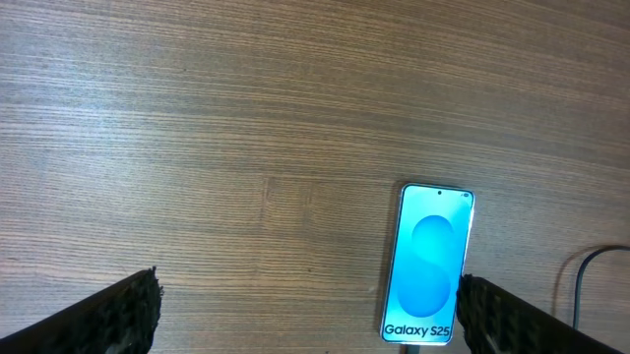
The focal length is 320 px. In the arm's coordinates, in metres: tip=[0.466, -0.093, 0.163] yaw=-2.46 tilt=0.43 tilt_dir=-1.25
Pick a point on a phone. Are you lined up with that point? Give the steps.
Phone: at (436, 207)
Where the gripper would land: (280, 206)
Offset right in the image ≈ 0.137 m
Offset up in the image ≈ -0.002 m
Image right, in the arm's axes = (cos(yaw), sin(yaw)) = (cos(-2.46), sin(-2.46)) = (-0.777, -0.630)
Image up, in the arm's axes = (-sin(yaw), cos(yaw)) = (0.630, -0.777)
Move = offset right × image right + offset up × image up = 0.137 × (-0.777, -0.630) + (-0.002) × (0.630, -0.777) = (-0.108, -0.085) m
Target = tip + move = (0.466, -0.093) + (-0.108, -0.085) = (0.358, -0.178) m
Length of the move = √((-0.108)² + (-0.085)²) = 0.137 m
Lined up (within 0.02 m)? 0.137 ≥ 0.02, so no
